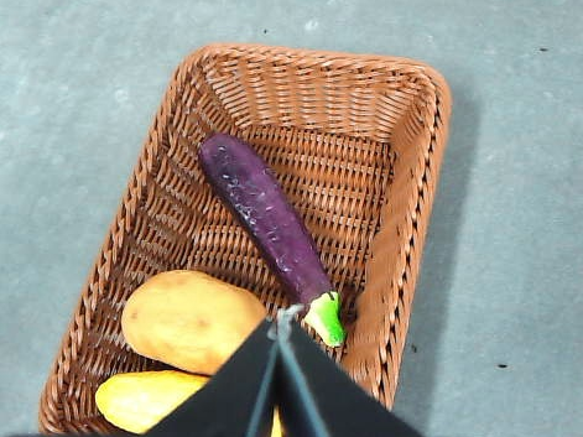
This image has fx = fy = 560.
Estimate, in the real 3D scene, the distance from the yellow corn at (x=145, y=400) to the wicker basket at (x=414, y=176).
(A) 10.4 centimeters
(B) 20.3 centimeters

(B)

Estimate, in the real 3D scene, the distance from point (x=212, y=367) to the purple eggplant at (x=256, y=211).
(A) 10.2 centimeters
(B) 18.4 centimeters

(A)

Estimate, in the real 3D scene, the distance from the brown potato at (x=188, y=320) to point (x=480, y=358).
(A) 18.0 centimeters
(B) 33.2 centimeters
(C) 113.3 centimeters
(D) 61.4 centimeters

(A)

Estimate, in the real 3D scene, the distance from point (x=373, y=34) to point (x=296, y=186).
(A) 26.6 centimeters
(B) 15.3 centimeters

(B)

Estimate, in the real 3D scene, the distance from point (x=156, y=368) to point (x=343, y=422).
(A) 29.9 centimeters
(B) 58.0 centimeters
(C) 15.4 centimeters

(A)

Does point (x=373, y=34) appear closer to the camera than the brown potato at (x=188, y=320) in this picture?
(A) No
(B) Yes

(A)

